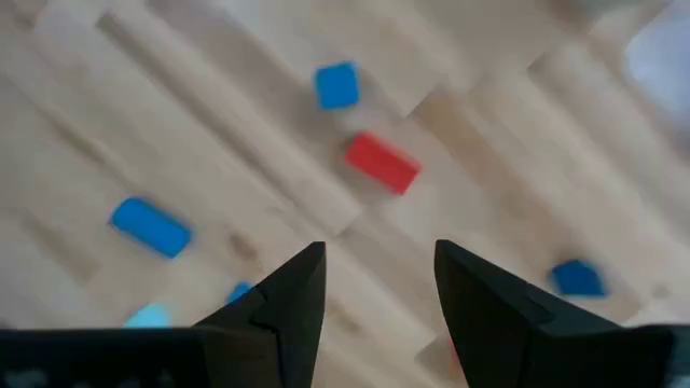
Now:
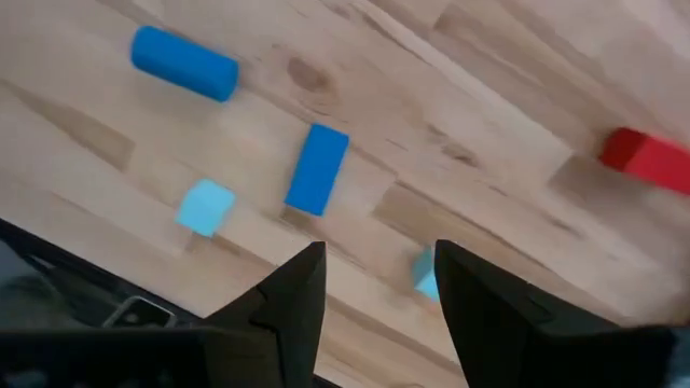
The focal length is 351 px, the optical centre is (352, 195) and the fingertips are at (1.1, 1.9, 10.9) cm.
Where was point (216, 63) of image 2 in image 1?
[172, 234]
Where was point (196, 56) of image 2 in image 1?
[159, 227]
